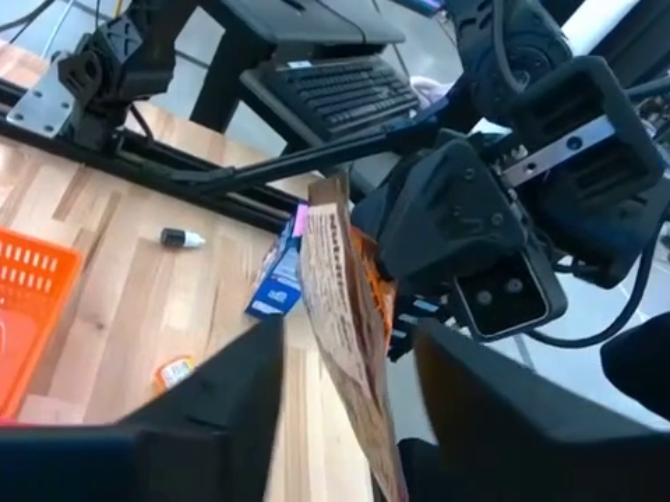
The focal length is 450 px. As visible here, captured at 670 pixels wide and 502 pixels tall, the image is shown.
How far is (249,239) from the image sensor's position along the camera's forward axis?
0.584 metres

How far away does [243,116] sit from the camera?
809 mm

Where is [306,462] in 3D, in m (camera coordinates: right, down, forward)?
(-0.028, 0.201, 0.425)

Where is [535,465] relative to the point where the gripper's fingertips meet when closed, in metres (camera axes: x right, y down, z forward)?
(0.023, 0.008, -0.049)

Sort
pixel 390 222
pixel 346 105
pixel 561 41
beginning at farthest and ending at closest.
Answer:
pixel 346 105
pixel 561 41
pixel 390 222

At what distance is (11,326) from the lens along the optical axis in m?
0.355

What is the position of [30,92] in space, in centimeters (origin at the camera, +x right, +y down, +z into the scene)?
(-35.5, -18.4, 50.4)

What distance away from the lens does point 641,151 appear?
188 millimetres

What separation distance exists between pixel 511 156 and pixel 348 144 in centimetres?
33.8

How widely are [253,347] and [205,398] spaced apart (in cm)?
2.1

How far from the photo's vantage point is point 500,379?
74mm

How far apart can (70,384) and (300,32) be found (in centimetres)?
67.2

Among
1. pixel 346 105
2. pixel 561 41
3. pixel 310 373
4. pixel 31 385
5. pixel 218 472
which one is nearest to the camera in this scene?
pixel 218 472

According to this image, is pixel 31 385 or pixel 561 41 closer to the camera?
pixel 561 41

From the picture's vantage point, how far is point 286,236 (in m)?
0.448

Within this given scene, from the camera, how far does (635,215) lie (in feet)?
0.846

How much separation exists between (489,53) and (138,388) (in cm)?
36.9

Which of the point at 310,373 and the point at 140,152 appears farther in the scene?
the point at 140,152

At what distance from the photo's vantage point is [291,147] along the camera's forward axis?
756mm

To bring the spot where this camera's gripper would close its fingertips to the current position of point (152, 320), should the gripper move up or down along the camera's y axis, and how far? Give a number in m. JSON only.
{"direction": "down", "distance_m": 0.048}

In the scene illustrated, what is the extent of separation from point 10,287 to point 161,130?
32.3 cm

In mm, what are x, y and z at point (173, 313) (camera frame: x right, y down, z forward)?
(-165, 63, 452)

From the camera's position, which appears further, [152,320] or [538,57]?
[152,320]

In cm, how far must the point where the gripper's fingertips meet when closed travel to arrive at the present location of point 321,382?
40.6

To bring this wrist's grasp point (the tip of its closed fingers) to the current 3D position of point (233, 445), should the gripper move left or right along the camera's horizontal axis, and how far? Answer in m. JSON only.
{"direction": "left", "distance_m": 0.018}

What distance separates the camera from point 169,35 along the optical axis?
439 millimetres

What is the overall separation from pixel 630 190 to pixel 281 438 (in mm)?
355
